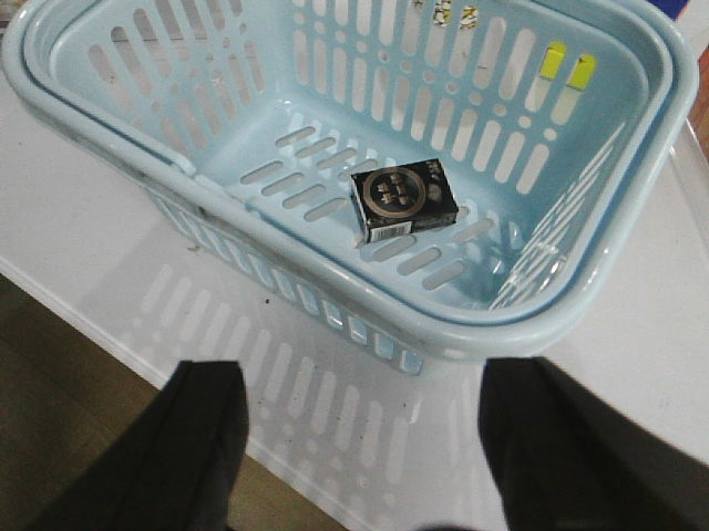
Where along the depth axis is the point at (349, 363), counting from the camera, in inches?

About 15.3 inches

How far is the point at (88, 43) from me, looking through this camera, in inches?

About 12.2 inches

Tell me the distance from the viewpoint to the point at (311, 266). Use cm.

About 21.9 centimetres

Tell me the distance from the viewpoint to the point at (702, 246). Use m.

About 0.434 metres

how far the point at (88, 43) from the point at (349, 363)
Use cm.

About 25.8 centimetres

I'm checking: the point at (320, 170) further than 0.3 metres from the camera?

Yes

